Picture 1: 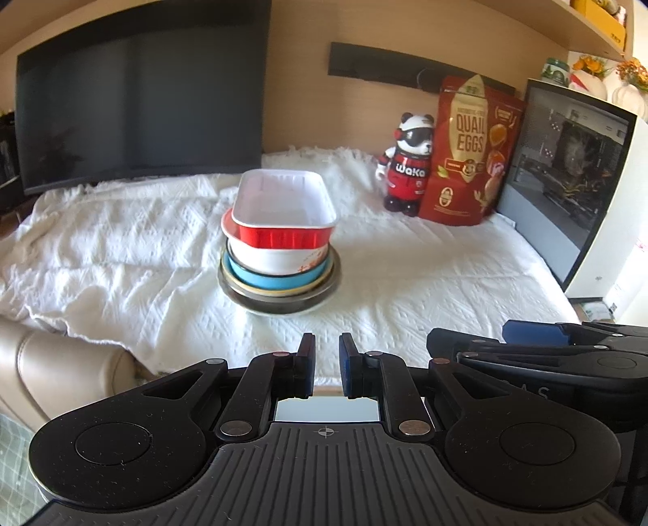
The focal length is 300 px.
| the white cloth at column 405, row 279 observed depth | 0.510 m. |
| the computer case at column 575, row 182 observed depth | 0.461 m. |
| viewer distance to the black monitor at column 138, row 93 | 0.456 m. |
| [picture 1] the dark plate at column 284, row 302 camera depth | 0.375 m. |
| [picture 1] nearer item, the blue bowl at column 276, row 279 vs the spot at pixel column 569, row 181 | The blue bowl at column 276, row 279. |
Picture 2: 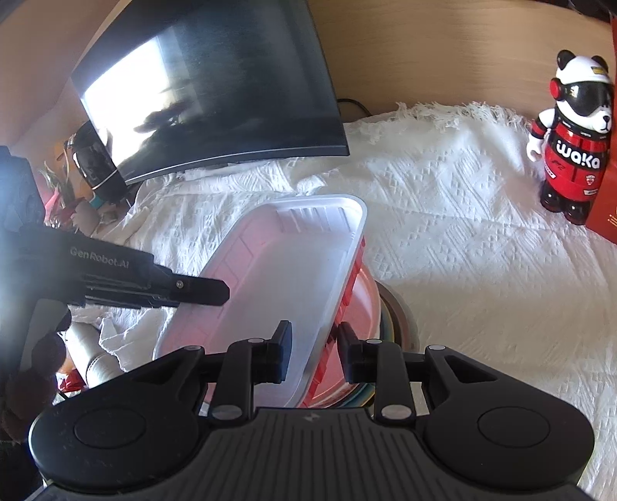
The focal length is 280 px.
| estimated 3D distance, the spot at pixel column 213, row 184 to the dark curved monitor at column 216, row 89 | 0.176 m. |
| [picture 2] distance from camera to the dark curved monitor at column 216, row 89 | 0.400 m. |
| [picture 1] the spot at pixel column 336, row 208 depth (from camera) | 0.650 m. |
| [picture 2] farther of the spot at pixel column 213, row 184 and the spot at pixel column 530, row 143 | The spot at pixel column 213, row 184. |
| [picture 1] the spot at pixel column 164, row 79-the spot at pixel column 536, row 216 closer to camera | The spot at pixel column 164, row 79. |
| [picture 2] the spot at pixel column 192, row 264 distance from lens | 0.456 m. |
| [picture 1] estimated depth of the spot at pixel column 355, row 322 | 0.417 m. |
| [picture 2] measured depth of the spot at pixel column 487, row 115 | 0.343 m. |
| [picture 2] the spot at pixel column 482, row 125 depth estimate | 0.354 m. |
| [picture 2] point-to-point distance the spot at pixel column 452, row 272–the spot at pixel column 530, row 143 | 0.217 m. |
